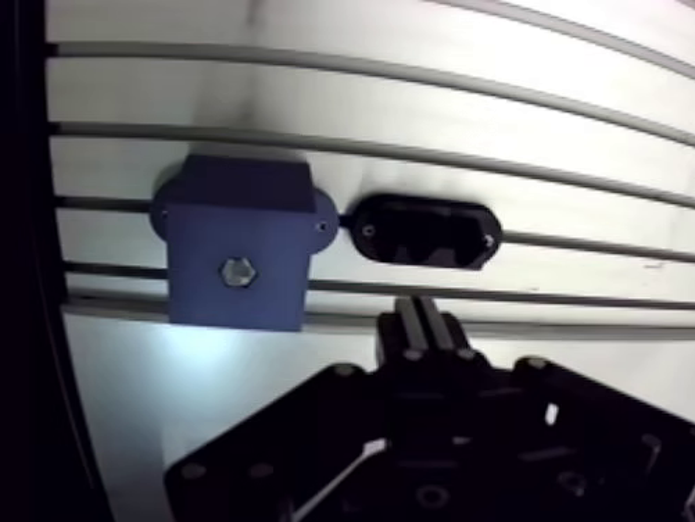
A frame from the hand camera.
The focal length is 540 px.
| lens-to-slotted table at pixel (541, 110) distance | 31.7 cm |
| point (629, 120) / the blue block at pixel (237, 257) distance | 28.4 cm |
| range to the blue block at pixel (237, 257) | 26.8 cm |
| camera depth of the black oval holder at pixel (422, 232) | 32.6 cm |
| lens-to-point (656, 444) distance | 9.9 cm |
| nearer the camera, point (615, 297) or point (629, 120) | Point (629, 120) |
